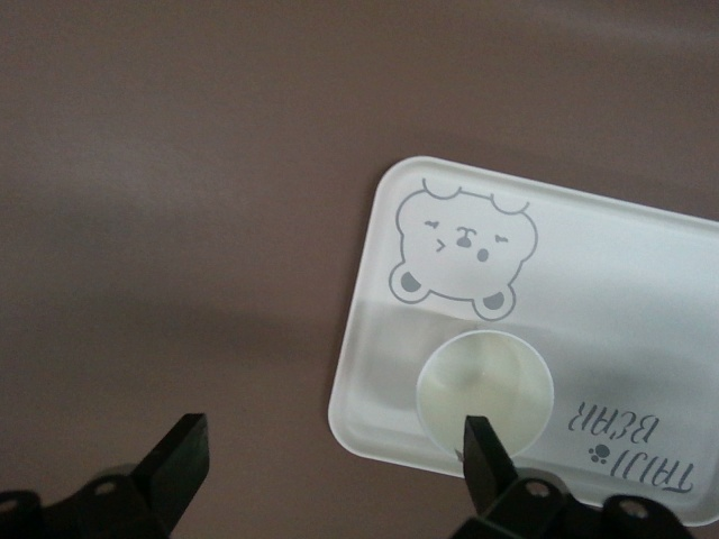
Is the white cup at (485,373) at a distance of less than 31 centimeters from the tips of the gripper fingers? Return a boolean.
True
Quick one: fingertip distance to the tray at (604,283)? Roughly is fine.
0.25 meters
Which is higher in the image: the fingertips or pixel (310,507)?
The fingertips
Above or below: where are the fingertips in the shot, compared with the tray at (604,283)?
Below
